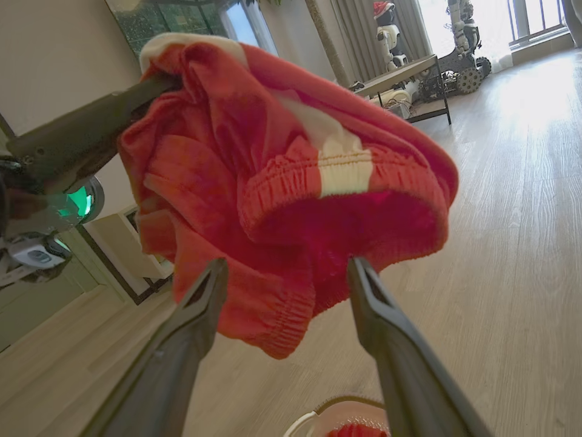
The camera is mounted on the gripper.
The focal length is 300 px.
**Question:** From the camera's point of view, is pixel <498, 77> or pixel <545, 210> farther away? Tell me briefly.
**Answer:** Pixel <498, 77> is more distant.

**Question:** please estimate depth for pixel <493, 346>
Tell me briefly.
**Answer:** I'd say 61.4 cm.

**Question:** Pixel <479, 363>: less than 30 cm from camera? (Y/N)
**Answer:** N

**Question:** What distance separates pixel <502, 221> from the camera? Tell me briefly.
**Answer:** I'd say 94.8 cm.

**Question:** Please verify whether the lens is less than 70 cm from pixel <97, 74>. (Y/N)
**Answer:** N

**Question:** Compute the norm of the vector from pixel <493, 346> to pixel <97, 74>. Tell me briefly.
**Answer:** Roughly 201.4 cm.

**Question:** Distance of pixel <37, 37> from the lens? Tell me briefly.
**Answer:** Approximately 139.2 cm.

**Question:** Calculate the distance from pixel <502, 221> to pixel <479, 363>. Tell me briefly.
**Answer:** Somewhere around 53.2 cm.

